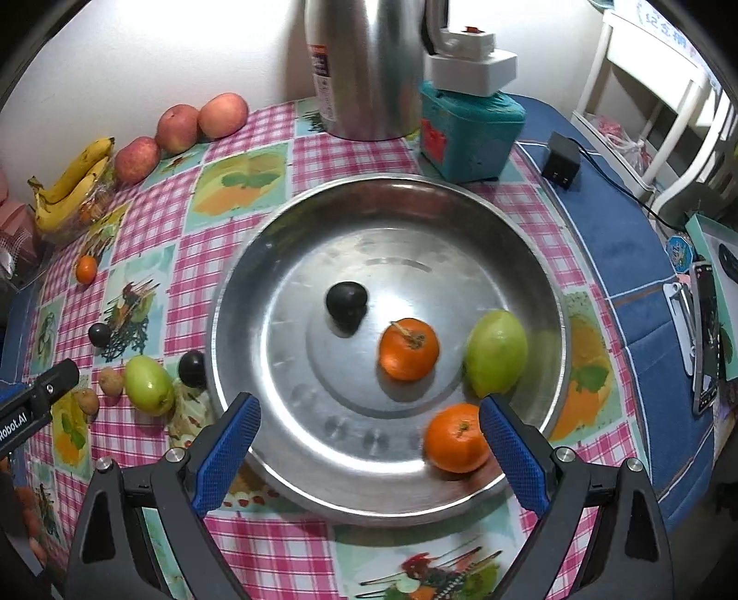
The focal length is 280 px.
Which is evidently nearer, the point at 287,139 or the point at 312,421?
the point at 312,421

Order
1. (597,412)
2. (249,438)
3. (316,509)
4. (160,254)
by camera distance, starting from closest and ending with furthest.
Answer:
1. (249,438)
2. (316,509)
3. (597,412)
4. (160,254)

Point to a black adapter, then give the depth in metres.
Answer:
(561, 162), 0.216 metres

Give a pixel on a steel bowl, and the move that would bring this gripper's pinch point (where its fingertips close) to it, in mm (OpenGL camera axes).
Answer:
(295, 259), offset (-56, 81, -79)

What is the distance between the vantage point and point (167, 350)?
7.53 inches

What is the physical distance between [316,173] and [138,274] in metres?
0.216

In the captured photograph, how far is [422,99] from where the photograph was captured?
0.195 m

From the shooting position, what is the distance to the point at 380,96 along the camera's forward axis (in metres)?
0.224

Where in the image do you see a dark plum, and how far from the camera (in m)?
(346, 301), 0.175 m

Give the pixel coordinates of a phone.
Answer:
(704, 337)

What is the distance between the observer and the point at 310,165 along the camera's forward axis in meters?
0.256

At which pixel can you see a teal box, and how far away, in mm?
(471, 134), 182 mm

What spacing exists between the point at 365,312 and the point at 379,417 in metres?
0.072

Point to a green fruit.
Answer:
[496,353]

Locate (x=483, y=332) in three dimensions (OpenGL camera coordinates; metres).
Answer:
(0.067, -0.009, -0.154)

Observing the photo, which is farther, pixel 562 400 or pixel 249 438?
pixel 562 400

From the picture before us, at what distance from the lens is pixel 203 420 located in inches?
6.73

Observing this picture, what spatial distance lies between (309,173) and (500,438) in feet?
0.884

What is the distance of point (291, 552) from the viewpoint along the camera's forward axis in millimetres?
132

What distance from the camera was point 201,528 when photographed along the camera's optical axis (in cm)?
4.2

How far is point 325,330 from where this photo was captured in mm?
192

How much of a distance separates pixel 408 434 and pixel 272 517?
4.24 inches

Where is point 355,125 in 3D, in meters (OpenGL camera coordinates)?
(-0.013, 0.209, -0.256)
